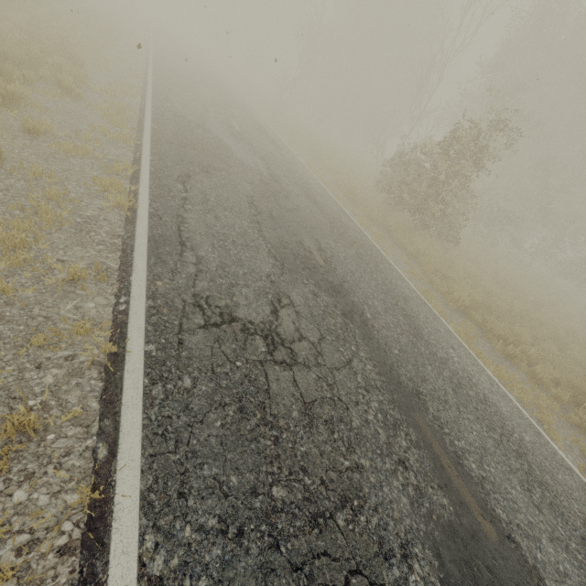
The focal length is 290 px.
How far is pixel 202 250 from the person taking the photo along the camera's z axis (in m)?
4.96

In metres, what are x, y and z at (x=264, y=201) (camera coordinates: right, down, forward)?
(-0.77, -2.45, 7.87)

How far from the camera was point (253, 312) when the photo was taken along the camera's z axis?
4.32 m

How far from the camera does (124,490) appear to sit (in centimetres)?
222

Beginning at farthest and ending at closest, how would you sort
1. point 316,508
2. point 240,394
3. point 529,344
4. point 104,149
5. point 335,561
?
1. point 529,344
2. point 104,149
3. point 240,394
4. point 316,508
5. point 335,561

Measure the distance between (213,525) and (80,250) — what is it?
3713 mm

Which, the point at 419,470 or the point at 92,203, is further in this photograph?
the point at 92,203

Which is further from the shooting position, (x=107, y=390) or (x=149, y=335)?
(x=149, y=335)

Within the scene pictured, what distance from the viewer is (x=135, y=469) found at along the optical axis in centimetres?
235

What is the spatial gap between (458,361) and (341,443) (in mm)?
4215

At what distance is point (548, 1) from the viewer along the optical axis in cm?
2011

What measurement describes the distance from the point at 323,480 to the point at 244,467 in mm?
818

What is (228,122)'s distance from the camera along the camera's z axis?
13414 millimetres

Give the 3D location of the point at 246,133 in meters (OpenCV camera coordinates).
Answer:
(-2.13, -7.35, 13.48)

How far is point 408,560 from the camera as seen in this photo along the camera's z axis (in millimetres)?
2684

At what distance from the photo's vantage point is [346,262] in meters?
7.38

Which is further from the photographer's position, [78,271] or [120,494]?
[78,271]

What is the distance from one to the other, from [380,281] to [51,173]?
7.05m

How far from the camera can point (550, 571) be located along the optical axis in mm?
3295

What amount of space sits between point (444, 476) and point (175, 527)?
3132 mm

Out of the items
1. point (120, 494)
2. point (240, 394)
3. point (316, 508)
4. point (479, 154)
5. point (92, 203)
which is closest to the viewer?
point (120, 494)
